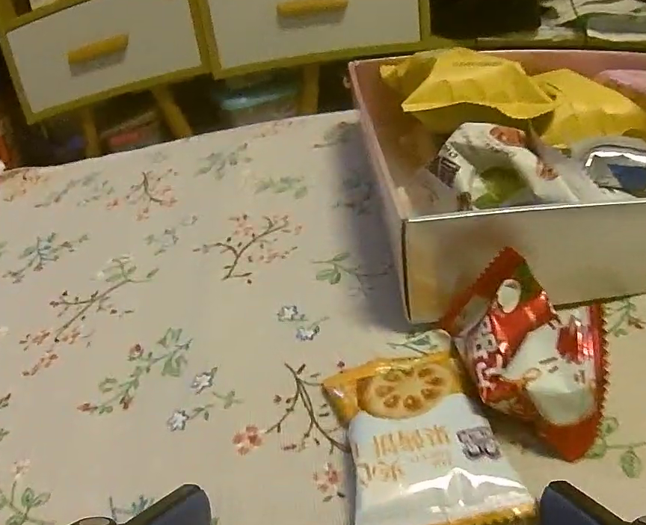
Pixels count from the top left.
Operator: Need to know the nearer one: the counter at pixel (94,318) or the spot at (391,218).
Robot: The spot at (391,218)
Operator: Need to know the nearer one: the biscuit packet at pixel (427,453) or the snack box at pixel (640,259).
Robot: The biscuit packet
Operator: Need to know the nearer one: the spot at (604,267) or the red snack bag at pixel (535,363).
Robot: The red snack bag at pixel (535,363)
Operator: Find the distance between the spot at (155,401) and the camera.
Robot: Approximately 20.2 centimetres
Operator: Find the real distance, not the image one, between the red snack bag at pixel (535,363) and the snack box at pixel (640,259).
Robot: Approximately 7.7 centimetres
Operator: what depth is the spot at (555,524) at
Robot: Approximately 11.7 centimetres
